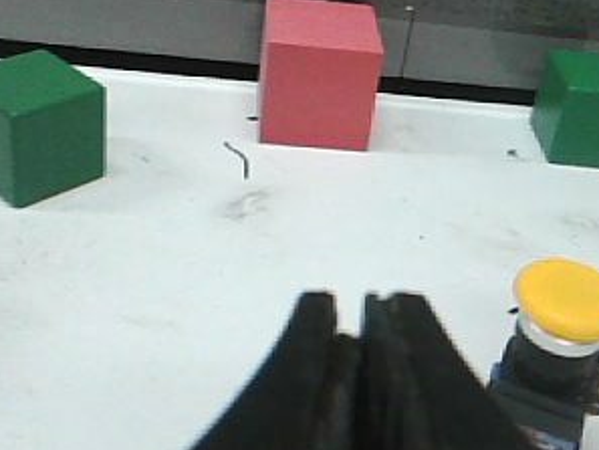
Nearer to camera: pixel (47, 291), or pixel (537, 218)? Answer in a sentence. The nearer one is pixel (47, 291).
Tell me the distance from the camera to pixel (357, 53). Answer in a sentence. The depth is 0.495 m.
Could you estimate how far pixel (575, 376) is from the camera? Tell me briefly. About 0.335 m.
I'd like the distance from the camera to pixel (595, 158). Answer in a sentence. It's 0.541 m away.
